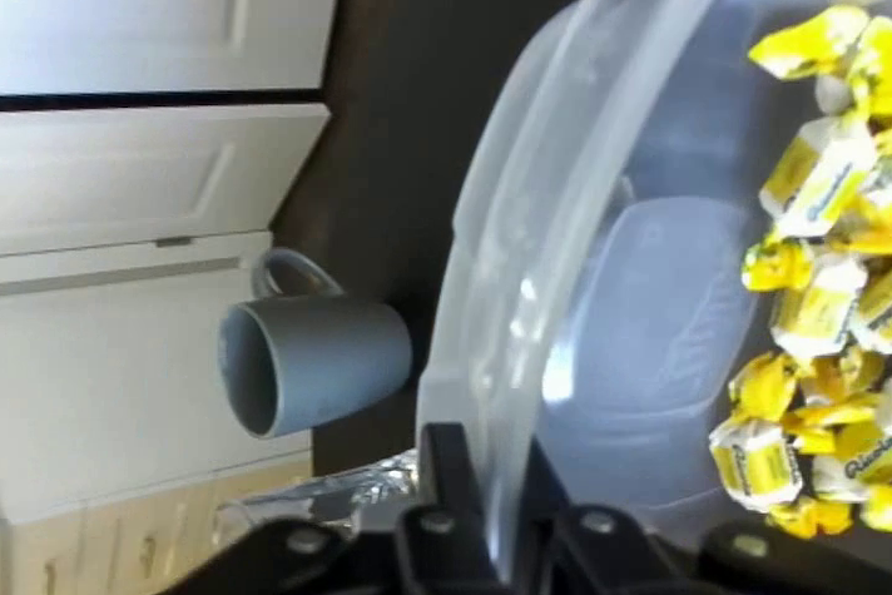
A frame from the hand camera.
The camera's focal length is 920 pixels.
Q: Is the grey mug seen at (316,353) small enough across to fit a 6cm opening? Return JSON.
A: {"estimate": false}
Q: please estimate depth for the grey mug seen at (316,353)
Give it in cm. Return JSON.
A: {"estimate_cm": 56.9}
